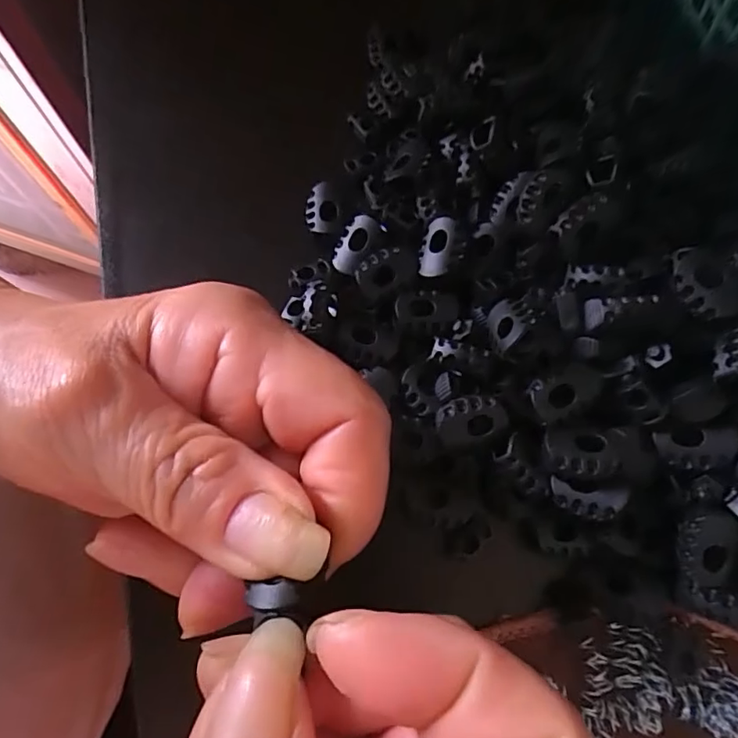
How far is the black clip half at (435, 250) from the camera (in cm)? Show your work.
Endpoints: (443, 216), (430, 277)
True size ≈ 2.1 cm
Apparent size = √((443 - 430)² + (277 - 216)²) = 62 px
Focal length ≈ 540 px
Depth = focal length · true size / apparent size = 540 · 2.1 / 62 = 18.3 cm
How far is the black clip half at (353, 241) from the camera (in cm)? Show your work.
Endpoints: (372, 217), (336, 270)
True size ≈ 2.2 cm
Apparent size = √((372 - 336)² + (270 - 217)²) = 64 px
Depth = focal length · true size / apparent size = 540 · 2.2 / 64 = 18.6 cm
